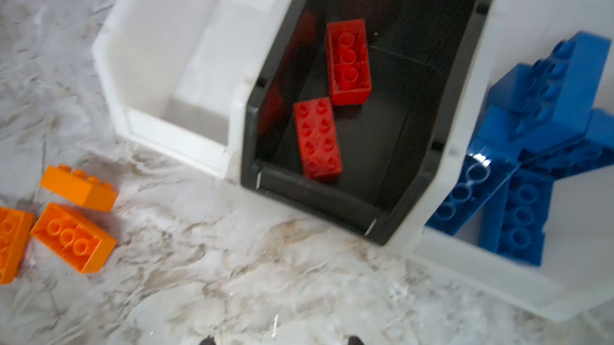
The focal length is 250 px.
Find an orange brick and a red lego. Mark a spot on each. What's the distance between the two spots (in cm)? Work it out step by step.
Orange brick: pixel (73, 237), depth ~ 21.8 cm
Red lego: pixel (319, 149), depth ~ 20.6 cm
Difference across the image ~ 22.6 cm
Depth difference = 21.8 - 20.6 = 1.2 cm
Distance = sqrt(difference across the image**2 + depth difference**2) = sqrt(22.6**2 + 1.2**2) = 22.6 cm
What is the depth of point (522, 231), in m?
0.18
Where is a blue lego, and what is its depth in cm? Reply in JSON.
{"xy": [516, 207], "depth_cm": 18.5}
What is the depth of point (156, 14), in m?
0.20
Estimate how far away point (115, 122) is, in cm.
21.2
